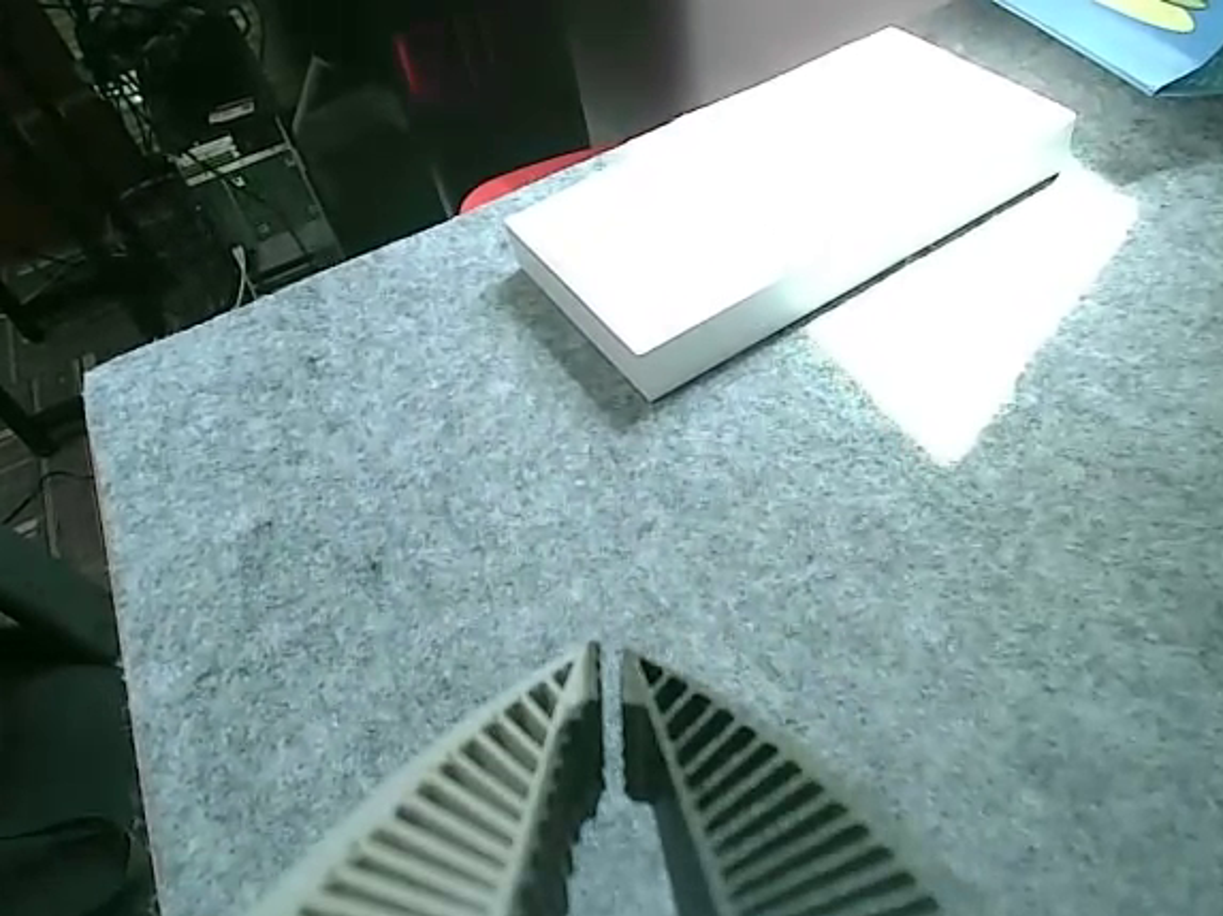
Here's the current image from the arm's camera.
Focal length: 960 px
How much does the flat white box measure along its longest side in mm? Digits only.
190

